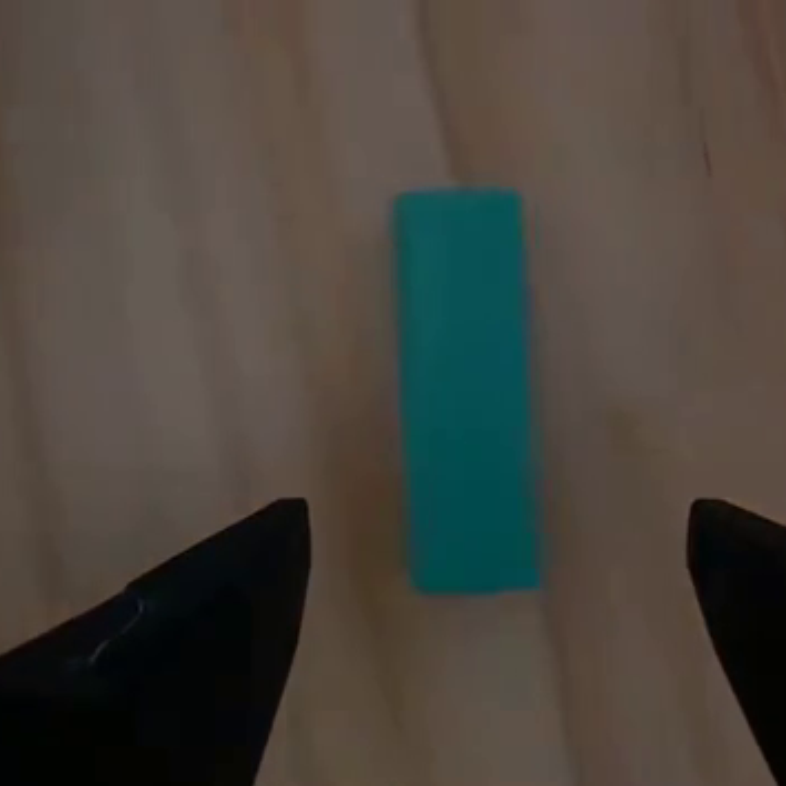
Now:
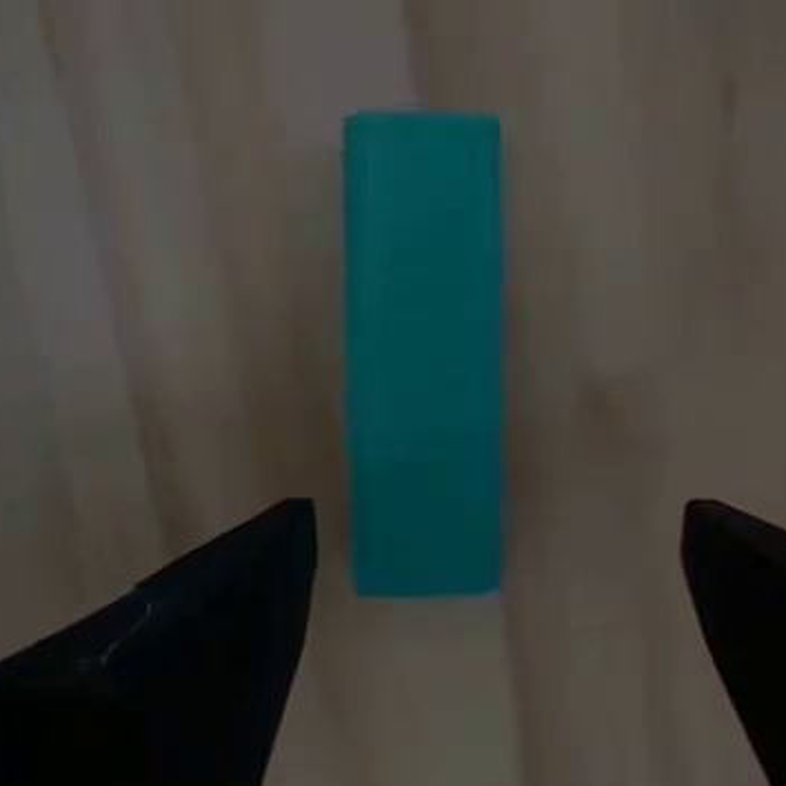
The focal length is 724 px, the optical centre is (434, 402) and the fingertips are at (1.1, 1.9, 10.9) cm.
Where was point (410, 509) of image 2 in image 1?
[455, 516]
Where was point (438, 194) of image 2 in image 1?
[473, 254]
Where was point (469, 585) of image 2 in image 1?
[507, 581]
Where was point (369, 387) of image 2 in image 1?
[420, 416]
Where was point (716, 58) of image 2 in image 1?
[696, 136]
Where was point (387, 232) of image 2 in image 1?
[432, 288]
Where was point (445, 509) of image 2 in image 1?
[484, 514]
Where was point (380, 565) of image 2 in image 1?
[430, 565]
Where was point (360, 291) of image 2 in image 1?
[411, 338]
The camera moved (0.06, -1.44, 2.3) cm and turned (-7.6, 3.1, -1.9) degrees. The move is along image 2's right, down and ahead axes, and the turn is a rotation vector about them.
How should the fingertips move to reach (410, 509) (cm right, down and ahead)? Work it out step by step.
Same point in image 1: (455, 516)
Lens distortion: small
Without the rotation = (455, 516) rotated by (7.6, -3.1, 1.9) degrees = (414, 419)
Parallax in y = 419 − 509 = -90 px
Pixels from centre = 419 − 402 = 17 px
Depth = (focal length × move down − pixels from centre × move ahead) / parallax = (724 × (-1.44) − 17 × 2.3) / (-90) = (-1042.56 − 39.1) / (-90) = -1081.66 / (-90) = 12.0 cm
Right of the camera = (x − centre x) × depth / focal length = (410 − 434) × 12.0 / 724 = -0.4 cm
Down from the camera = (y − centre y) × depth / focal length = (509 − 402) × 12.0 / 724 = 1.8 cm
Offset = (right, down, depth) − fingertips = (-0.4, 1.8, 12.0) − (1.1, 1.9, 10.9) = (-1.5, -0.1, 1.1) cm
Is that point where the fingertips would close? maybe
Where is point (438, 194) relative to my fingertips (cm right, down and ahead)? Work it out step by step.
Same point in image 1: (473, 254)
Lens distortion: small
Without the rotation = (473, 254) rotated by (7.6, -3.1, 1.9) degrees = (441, 152)
Parallax in y = 152 − 194 = -42 px
Pixels from centre = 152 − 402 = -250 px
Depth = (focal length × move down − pixels from centre × move ahead) / parallax = (724 × (-1.44) − (-250) × 2.3) / (-42) = (-1042.56 − (-575)) / (-42) = -467.56 / (-42) = 11.1 cm
Right of the camera = (x − centre x) × depth / focal length = (438 − 434) × 11.1 / 724 = 0.1 cm
Down from the camera = (y − centre y) × depth / focal length = (194 − 402) × 11.1 / 724 = -3.2 cm
Offset = (right, down, depth) − fingertips = (0.1, -3.2, 11.1) − (1.1, 1.9, 10.9) = (-1.0, -5.1, 0.2) cm
Is that point where the fingertips would close? no
